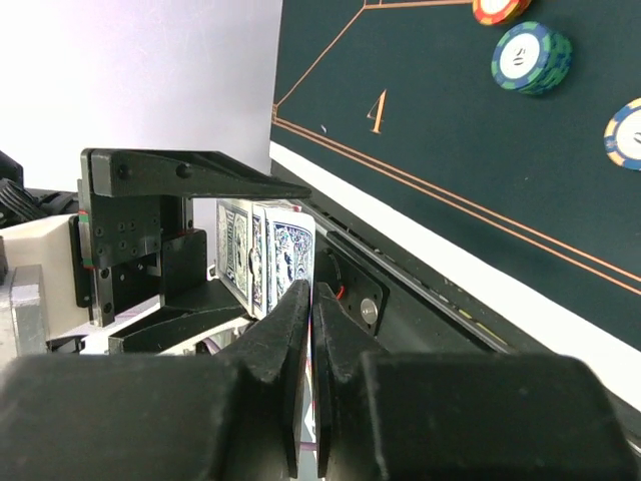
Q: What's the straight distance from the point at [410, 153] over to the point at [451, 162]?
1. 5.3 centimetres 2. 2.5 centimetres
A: 1
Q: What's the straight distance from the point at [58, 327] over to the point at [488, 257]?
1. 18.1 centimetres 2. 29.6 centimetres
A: 2
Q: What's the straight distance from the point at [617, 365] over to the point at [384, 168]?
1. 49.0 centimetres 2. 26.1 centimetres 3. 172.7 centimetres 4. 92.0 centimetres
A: 2
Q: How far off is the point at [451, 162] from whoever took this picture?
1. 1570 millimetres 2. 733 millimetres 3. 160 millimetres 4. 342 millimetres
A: 4
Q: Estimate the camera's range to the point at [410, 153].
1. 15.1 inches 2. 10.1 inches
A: 1
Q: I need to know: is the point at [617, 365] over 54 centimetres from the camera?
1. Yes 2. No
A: 2
